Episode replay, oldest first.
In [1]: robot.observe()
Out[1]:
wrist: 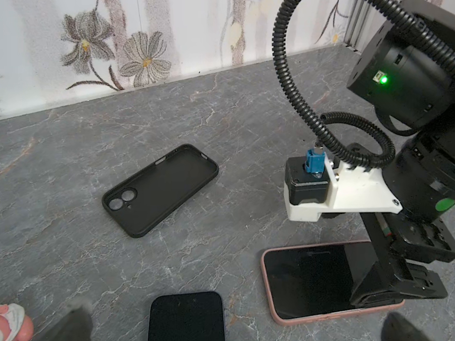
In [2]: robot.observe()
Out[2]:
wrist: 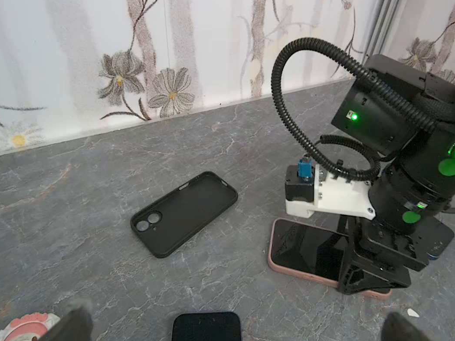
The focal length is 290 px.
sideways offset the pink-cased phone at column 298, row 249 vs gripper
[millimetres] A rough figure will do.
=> 85 mm to the right
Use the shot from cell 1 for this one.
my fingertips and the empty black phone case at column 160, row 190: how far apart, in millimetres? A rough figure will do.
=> 306 mm
